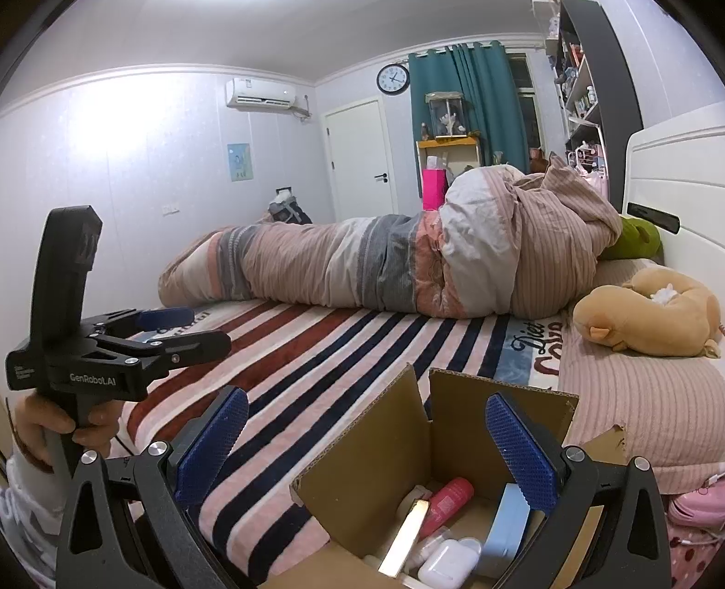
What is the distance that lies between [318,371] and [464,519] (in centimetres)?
39.0

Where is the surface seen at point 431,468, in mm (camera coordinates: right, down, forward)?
(79, 197, 273)

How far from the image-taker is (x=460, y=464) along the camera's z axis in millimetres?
240

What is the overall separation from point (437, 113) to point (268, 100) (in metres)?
1.840

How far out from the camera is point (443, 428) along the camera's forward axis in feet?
0.790

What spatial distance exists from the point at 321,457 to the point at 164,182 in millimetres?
2678

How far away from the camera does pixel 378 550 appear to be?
19.8cm

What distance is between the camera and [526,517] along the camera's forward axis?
14.4 centimetres

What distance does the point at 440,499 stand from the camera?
8.92 inches

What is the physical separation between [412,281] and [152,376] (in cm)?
61.9

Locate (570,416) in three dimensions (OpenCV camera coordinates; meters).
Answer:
(0.156, 0.089, 0.155)

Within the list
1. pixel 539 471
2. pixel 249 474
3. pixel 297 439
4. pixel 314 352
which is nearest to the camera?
pixel 539 471

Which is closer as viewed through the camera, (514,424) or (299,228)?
(514,424)

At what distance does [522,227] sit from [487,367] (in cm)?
29.8

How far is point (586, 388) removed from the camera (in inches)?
10.96

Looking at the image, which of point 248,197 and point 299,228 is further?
point 248,197

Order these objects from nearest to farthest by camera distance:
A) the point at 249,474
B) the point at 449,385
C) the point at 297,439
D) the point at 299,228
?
1. the point at 449,385
2. the point at 249,474
3. the point at 297,439
4. the point at 299,228

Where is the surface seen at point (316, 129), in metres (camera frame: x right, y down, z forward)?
(-0.609, -2.225, 3.337)

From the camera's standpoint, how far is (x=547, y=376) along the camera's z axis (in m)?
0.408

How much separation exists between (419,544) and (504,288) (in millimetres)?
521

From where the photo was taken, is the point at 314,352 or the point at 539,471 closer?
the point at 539,471

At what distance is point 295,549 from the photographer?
8.06 inches

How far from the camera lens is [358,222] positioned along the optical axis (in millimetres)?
818
